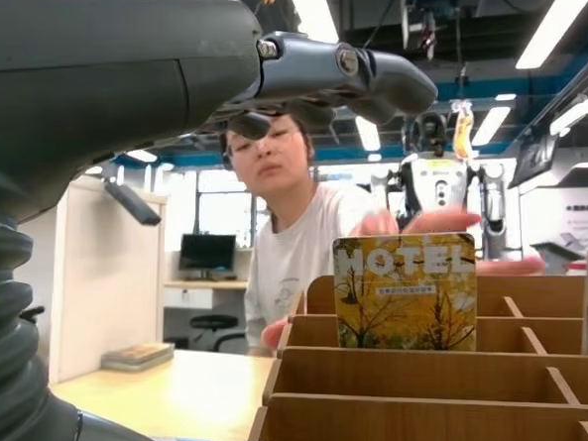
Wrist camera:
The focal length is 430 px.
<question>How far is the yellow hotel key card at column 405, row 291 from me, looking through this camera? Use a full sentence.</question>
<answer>In camera coordinates, the yellow hotel key card at column 405, row 291 has a depth of 15.6 cm.</answer>
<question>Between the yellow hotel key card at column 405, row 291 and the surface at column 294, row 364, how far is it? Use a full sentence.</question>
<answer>The estimated distance from the yellow hotel key card at column 405, row 291 to the surface at column 294, row 364 is 4.9 cm.</answer>
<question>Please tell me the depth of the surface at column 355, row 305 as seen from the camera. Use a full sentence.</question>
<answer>Relative to the camera, the surface at column 355, row 305 sits at a depth of 16.1 cm.</answer>
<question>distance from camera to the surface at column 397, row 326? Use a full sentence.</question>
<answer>The surface at column 397, row 326 lies at roughly 15.8 cm from the camera.</answer>
